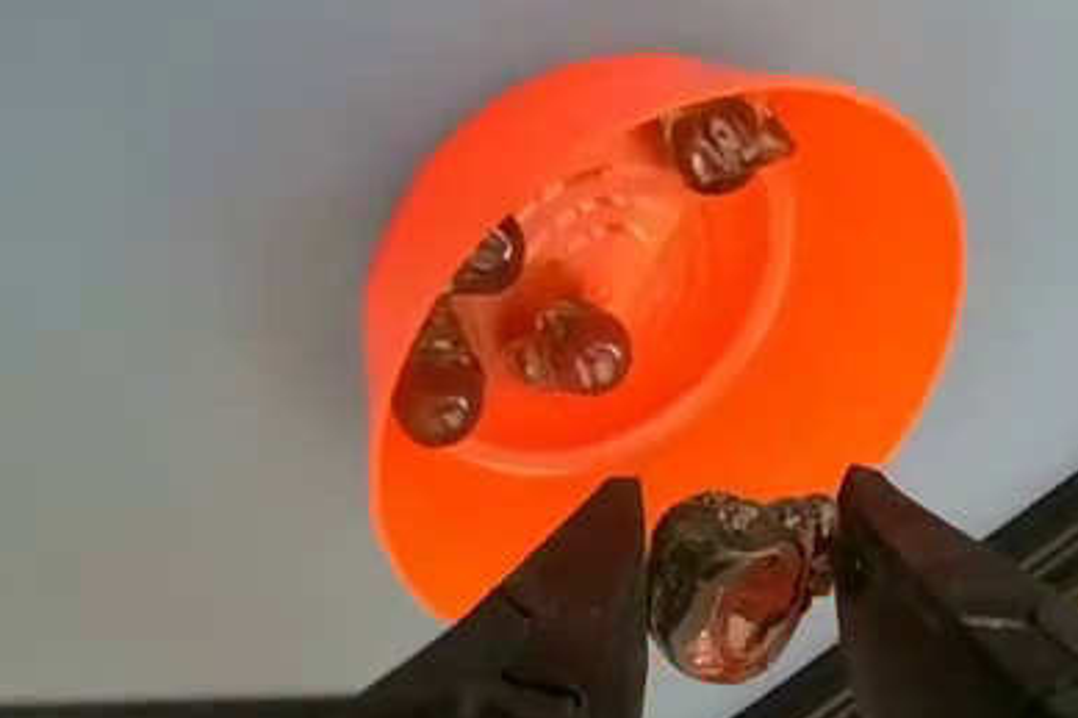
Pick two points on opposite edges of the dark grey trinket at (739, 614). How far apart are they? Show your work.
Real span ≈ 2.2 cm
Endpoints: (738, 684), (743, 498)
Span in the image = sqrt((743 - 738)^2 + (684 - 498)^2) = 186 px
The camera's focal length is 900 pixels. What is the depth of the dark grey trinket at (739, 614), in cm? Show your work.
Distance = focal length * real span / span in the image = 900 * 2.2 / 186 = 10.6 cm
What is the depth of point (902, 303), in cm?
18.5
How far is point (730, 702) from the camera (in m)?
0.320
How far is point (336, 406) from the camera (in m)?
0.174
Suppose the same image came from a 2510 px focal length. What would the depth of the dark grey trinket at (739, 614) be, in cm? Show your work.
Distance = focal length * real span / span in the image = 2510 * 2.2 / 186 = 29.7 cm
